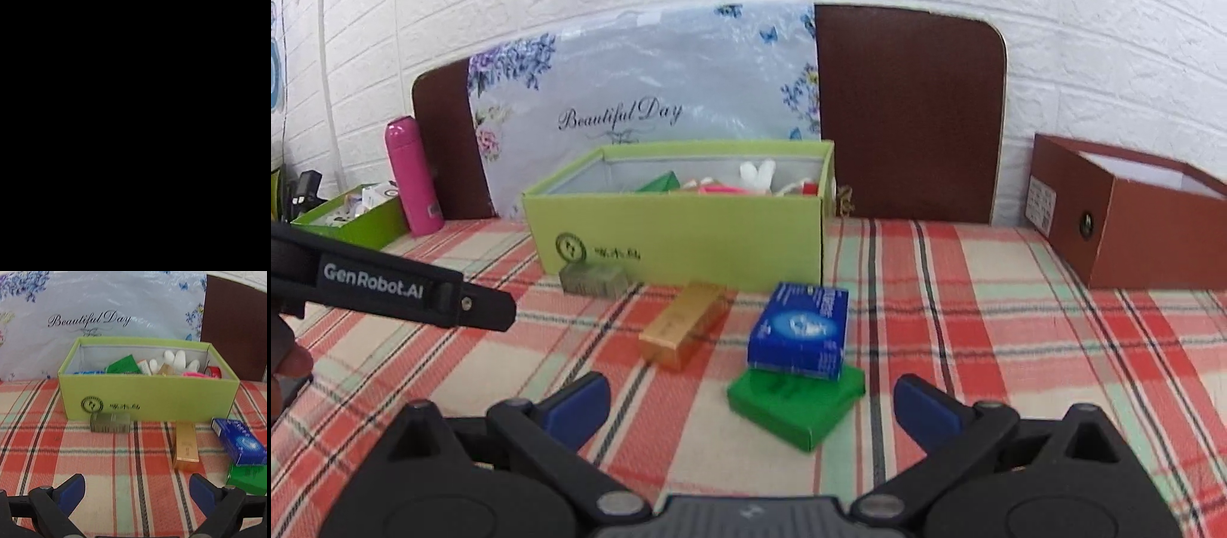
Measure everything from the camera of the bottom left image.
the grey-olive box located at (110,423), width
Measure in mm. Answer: approx. 30 mm
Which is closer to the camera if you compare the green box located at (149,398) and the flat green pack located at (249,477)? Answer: the flat green pack
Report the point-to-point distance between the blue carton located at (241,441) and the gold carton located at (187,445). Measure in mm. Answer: approx. 81 mm
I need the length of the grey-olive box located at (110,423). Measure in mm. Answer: approx. 60 mm
